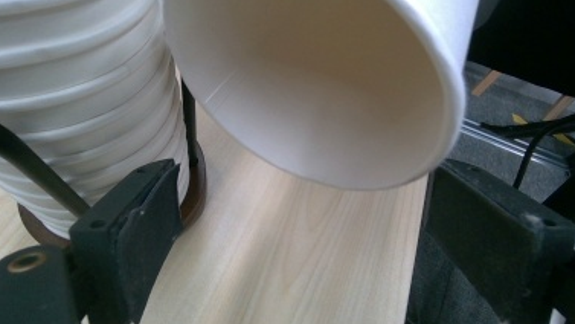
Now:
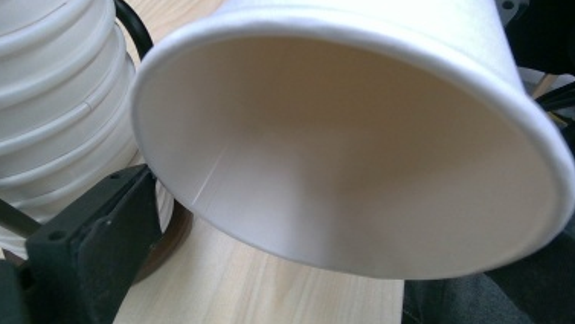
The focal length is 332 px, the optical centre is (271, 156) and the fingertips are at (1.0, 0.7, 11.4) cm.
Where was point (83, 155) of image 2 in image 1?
[116, 118]
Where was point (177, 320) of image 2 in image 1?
[183, 296]
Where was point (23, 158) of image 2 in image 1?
[61, 113]
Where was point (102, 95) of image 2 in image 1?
[142, 60]
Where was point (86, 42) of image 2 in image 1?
[135, 2]
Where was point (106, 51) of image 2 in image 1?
[150, 15]
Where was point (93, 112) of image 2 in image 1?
[132, 75]
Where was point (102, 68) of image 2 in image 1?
[145, 32]
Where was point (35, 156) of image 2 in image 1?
[73, 113]
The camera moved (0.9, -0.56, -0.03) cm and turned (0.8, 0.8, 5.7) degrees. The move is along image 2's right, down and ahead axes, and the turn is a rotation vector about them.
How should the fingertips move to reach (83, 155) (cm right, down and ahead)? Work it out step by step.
Same point in image 1: (116, 118)
Lens distortion: small
With the camera's turn undone = (116, 118) rotated by (-0.8, -0.8, -5.7) degrees = (108, 138)
Parallax in x = 108 - 83 = 25 px
Pixels from centre = 108 - 271 = -163 px
Depth = (focal length * move right - pixels from centre * move ahead) / parallax = (332 * 0.9 - (-163) * (-0.03)) / 25 = (298.8 - 4.89) / 25 = 293.91 / 25 = 11.8 cm
Right of the camera = (x - centre x) * depth / focal length = (83 - 271) * 11.8 / 332 = -6.7 cm
Down from the camera = (y - centre y) * depth / focal length = (155 - 156) * 11.8 / 332 = 0.0 cm
From the fingertips = (right, down, depth) - fingertips = (-6.7, 0.0, 11.8) - (1.0, 0.7, 11.4) = (-7.7, -0.7, 0.4) cm
Is that point where the fingertips would close? no
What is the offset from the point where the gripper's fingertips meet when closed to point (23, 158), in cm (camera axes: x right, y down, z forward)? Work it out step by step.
Same point in image 1: (61, 113)
Lens distortion: small
With the camera's turn undone = (61, 113) rotated by (-0.8, -0.8, -5.7) degrees = (52, 139)
Parallax in x = 52 - 23 = 29 px
Pixels from centre = 52 - 271 = -219 px
Depth = (focal length * move right - pixels from centre * move ahead) / parallax = (332 * 0.9 - (-219) * (-0.03)) / 29 = (298.8 - 6.57) / 29 = 292.23 / 29 = 10.1 cm
Right of the camera = (x - centre x) * depth / focal length = (23 - 271) * 10.1 / 332 = -7.5 cm
Down from the camera = (y - centre y) * depth / focal length = (158 - 156) * 10.1 / 332 = 0.1 cm
From the fingertips = (right, down, depth) - fingertips = (-7.5, 0.1, 10.1) - (1.0, 0.7, 11.4) = (-8.5, -0.6, -1.3) cm
Is that point where the fingertips would close? no
